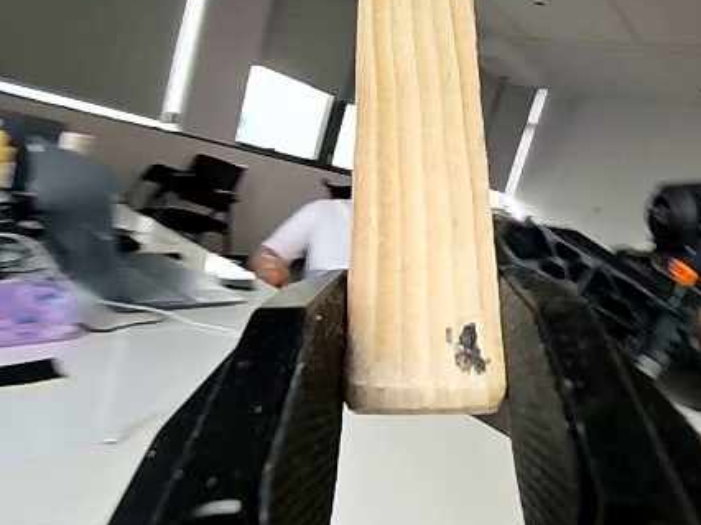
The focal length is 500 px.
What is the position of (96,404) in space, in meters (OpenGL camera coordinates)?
(-0.279, -0.156, -0.600)

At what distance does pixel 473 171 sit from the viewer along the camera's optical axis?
0.101 metres

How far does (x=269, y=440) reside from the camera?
0.188ft

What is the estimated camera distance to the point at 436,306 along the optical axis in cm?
9.1

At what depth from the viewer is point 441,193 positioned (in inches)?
3.92

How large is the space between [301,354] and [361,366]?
0.084ft

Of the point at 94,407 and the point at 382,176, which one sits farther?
the point at 94,407

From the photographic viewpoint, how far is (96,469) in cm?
49.9

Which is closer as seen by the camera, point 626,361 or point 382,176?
point 626,361

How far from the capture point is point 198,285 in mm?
1058

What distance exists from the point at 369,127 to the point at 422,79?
17 mm

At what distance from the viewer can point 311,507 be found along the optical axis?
6.6 centimetres

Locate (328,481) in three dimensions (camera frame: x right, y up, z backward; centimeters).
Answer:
(-0.3, -3.3, -7.6)

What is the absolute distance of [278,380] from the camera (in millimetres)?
63

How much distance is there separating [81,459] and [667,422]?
56.1cm

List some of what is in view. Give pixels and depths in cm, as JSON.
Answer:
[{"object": "stick", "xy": [425, 135], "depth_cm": 10.5}]

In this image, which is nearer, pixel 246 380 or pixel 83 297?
pixel 246 380

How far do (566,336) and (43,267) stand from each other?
0.949 meters
